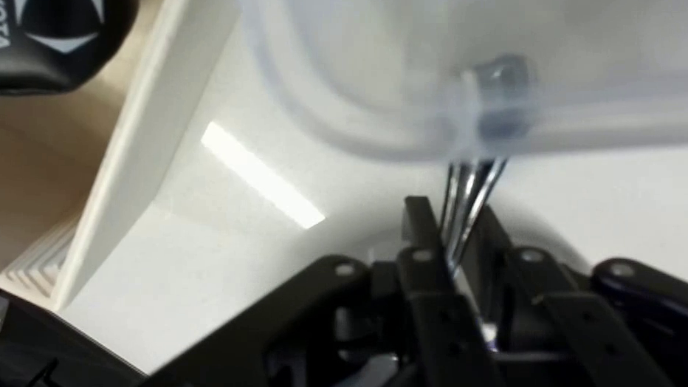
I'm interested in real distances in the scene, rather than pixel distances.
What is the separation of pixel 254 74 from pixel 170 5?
69mm

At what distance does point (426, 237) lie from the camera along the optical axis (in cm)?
13.9

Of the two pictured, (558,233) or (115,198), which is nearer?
(115,198)

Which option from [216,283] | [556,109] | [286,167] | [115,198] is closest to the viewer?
[115,198]

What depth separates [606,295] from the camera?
0.12 metres

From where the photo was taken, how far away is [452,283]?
0.12 metres

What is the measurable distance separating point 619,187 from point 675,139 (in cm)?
2.3

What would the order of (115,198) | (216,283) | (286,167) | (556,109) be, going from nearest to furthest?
(115,198) < (556,109) < (286,167) < (216,283)

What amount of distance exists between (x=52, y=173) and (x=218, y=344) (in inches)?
5.10

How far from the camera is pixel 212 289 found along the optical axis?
231mm

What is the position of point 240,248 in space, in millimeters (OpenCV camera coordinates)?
(-42, 22, 219)

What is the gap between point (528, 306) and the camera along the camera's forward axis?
110mm

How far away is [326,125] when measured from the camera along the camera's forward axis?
0.19 metres

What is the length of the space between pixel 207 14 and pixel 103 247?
0.08 metres

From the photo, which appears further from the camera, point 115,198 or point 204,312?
point 204,312

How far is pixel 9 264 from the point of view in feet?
0.51

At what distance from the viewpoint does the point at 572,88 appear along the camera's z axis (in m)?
0.17

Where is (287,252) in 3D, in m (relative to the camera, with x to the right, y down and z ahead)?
(-0.023, 0.023, 0.217)

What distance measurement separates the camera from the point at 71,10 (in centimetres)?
13.0

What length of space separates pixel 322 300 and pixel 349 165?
91mm

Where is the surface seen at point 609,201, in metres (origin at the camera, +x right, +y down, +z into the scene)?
(0.095, 0.003, 0.193)

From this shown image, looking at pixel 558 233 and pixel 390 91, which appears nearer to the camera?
pixel 390 91

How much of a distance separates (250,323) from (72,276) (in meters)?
0.07
